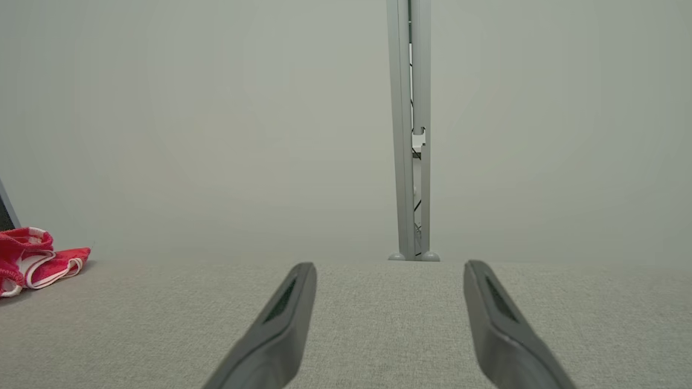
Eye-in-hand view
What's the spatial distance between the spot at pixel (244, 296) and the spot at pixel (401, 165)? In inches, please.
16.0 inches
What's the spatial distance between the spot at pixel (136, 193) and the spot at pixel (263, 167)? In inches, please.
12.5 inches
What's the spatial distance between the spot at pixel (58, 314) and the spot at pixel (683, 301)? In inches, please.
26.0 inches
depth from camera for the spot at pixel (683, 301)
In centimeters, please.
33.7 centimeters
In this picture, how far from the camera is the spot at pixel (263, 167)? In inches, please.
30.6 inches
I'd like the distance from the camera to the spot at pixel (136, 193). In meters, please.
0.870 meters
